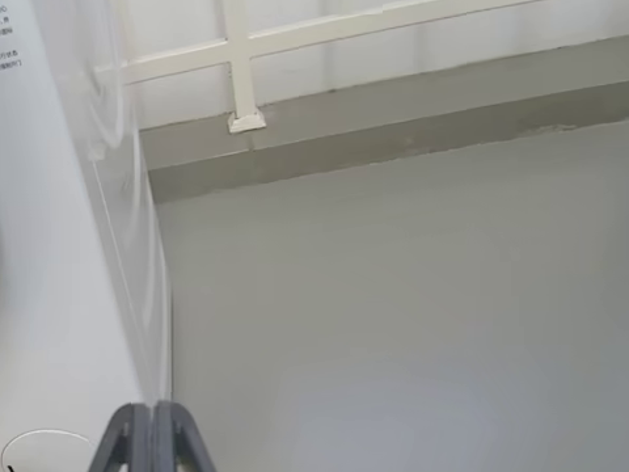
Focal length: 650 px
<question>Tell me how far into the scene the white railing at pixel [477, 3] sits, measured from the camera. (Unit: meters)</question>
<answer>About 1.227 m.</answer>
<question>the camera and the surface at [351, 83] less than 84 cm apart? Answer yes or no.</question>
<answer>no</answer>
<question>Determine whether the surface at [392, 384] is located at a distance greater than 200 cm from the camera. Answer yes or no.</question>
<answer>no</answer>
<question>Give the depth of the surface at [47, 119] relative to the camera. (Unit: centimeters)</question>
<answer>Looks like 39.0 cm.</answer>
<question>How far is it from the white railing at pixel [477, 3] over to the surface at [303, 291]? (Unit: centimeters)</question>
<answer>Looks like 62.4 cm.</answer>
